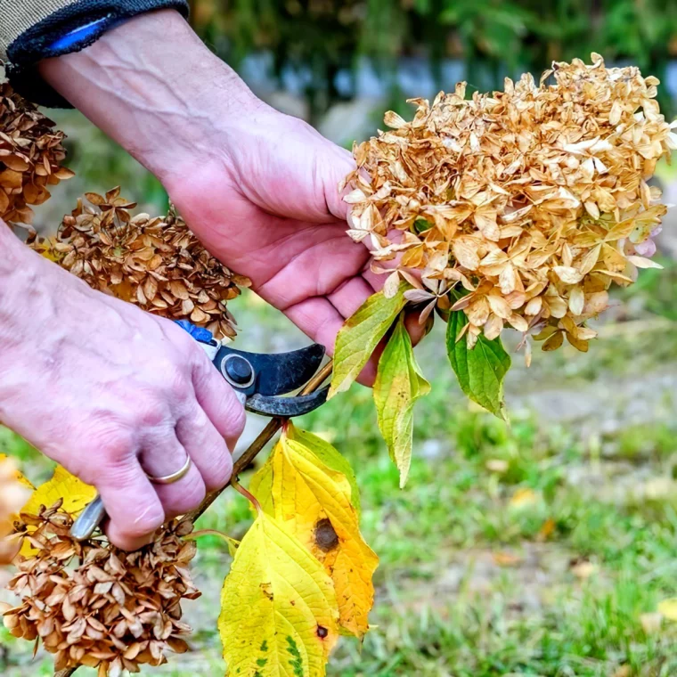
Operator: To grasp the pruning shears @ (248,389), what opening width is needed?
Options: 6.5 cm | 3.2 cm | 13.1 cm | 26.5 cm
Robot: 6.5 cm
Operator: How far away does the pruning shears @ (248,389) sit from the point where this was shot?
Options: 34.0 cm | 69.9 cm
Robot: 69.9 cm
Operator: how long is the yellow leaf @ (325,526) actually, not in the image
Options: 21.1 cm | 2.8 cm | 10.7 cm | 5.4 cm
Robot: 10.7 cm
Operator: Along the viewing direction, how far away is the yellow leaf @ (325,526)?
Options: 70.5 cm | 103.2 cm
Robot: 70.5 cm
